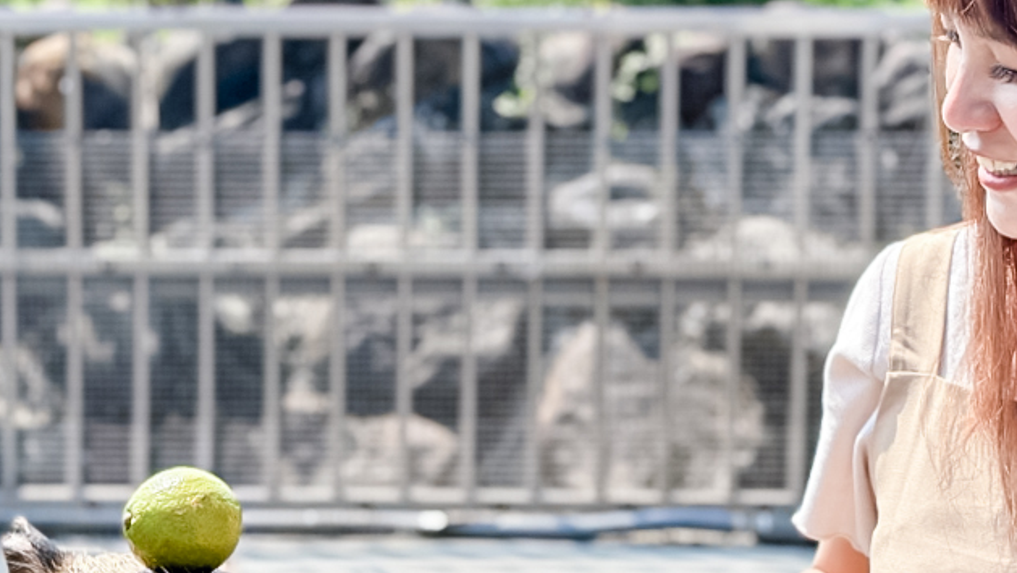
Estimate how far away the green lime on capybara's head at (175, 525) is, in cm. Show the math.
Edges: (122, 518), (242, 518)
True size ≈ 11.8 cm
Apparent size = 242 − 122 = 120 px
Focal length ≈ 1900 px
Distance from the camera = focal length × true size / apparent size = 1900 × 11.8 / 120 = 186.8 cm
